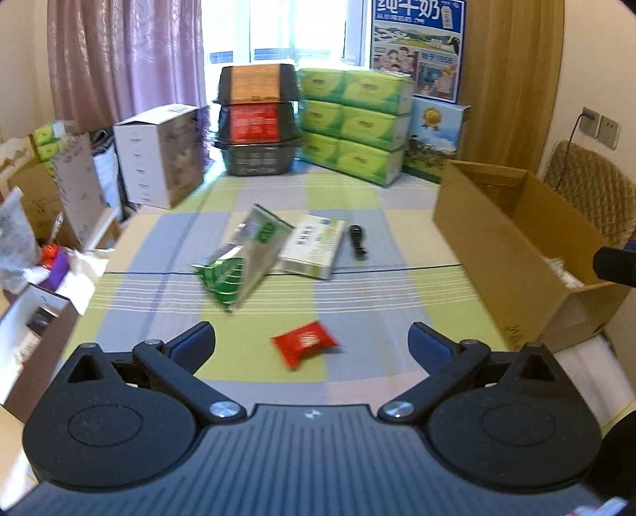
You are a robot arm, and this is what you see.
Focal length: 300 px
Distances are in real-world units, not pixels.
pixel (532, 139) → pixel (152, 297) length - 1206 mm
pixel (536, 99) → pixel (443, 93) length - 483 mm
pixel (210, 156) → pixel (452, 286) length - 631 mm
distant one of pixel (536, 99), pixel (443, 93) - pixel (536, 99)
